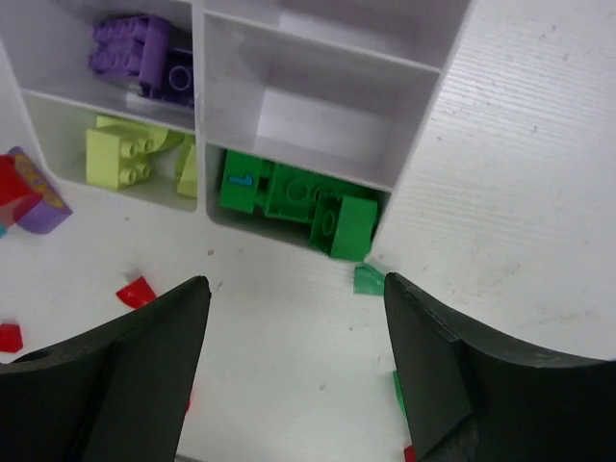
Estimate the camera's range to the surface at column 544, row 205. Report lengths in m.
0.254 meters
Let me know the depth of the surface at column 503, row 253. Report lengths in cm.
26.7 centimeters
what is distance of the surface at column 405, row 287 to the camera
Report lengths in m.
0.123 meters
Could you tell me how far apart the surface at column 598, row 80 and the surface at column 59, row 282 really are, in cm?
42.0 centimeters
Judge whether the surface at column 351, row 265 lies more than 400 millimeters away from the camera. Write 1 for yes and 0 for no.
0
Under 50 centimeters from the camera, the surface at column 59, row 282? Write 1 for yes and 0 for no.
1
